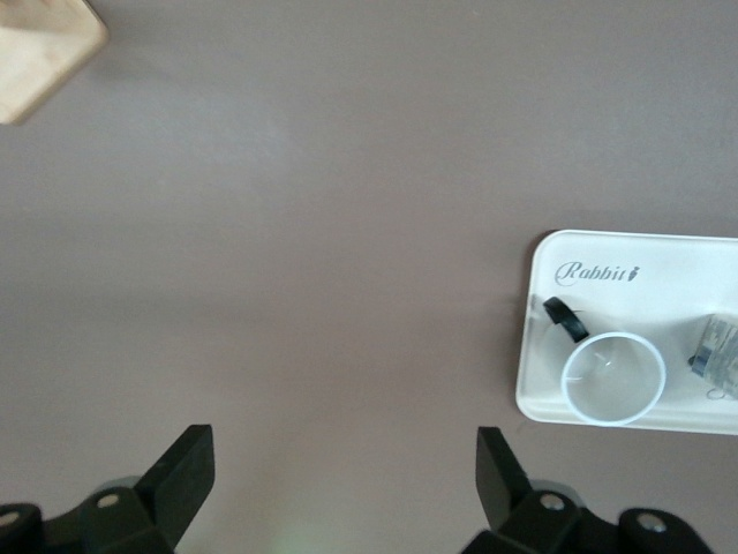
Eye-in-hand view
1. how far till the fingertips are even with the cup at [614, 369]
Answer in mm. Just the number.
326
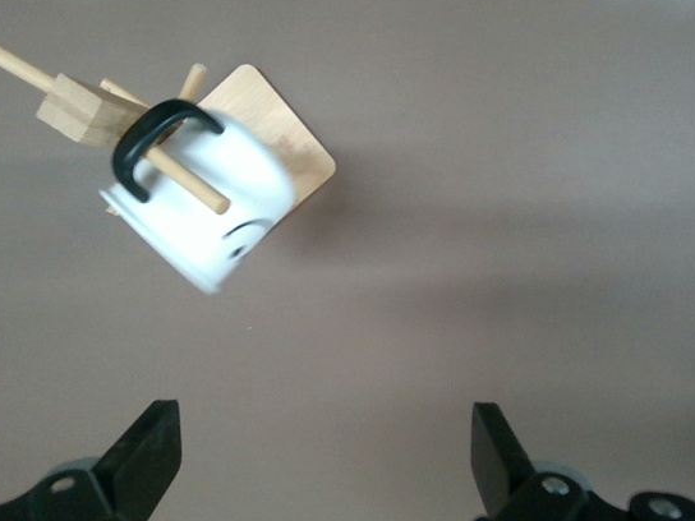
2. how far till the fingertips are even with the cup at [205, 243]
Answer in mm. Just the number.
133
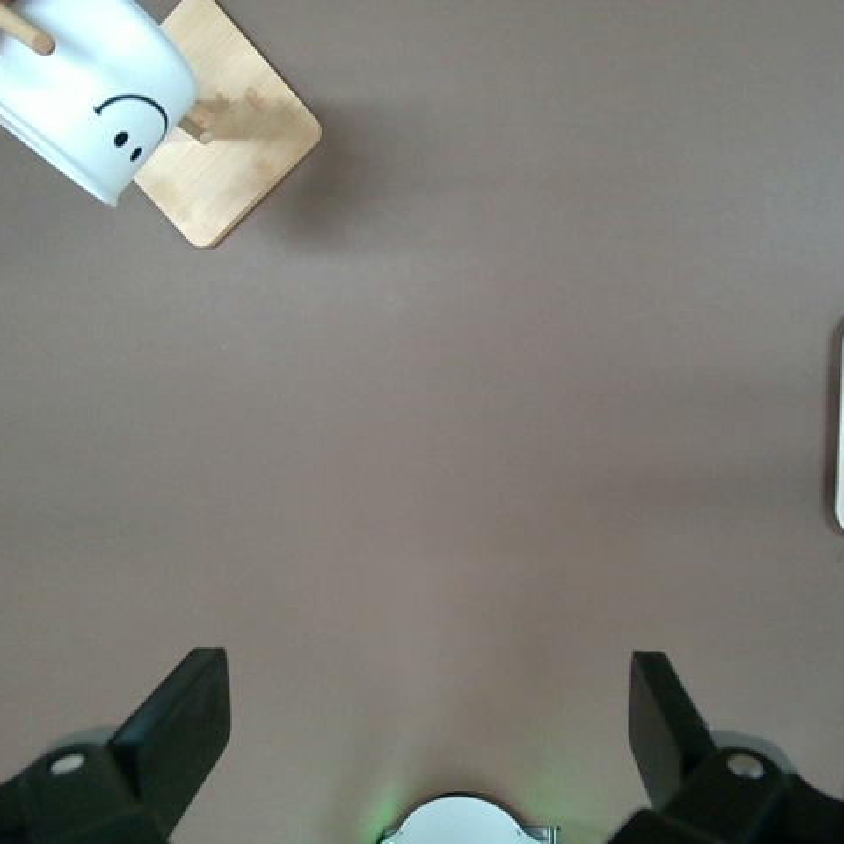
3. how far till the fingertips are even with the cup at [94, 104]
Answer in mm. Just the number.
195
